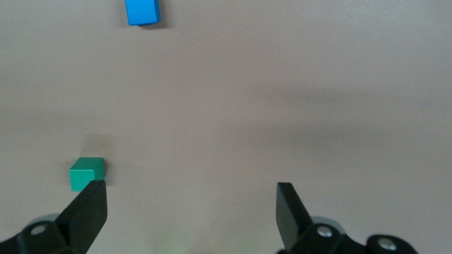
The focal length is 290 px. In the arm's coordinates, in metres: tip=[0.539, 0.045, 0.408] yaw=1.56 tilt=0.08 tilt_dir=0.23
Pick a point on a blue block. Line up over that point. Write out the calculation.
Blue block: at (142, 7)
Going straight down, the gripper lands at: (201, 73)
Offset right in the picture ≈ -0.096 m
Offset up in the picture ≈ 0.122 m
Picture right, in the arm's axes = (cos(yaw), sin(yaw)) = (cos(1.56), sin(1.56)) = (0.011, 1.000)
Picture up, in the arm's axes = (-sin(yaw), cos(yaw)) = (-1.000, 0.011)
Move = offset right × picture right + offset up × picture up = -0.096 × (0.011, 1.000) + 0.122 × (-1.000, 0.011) = (-0.123, -0.095) m
Goal = tip + move = (0.539, 0.045) + (-0.123, -0.095) = (0.416, -0.050) m
Distance to move = √((-0.123)² + (-0.095)²) = 0.155 m
Lined up before moving (within 0.02 m)? 0.155 ≥ 0.02, so no
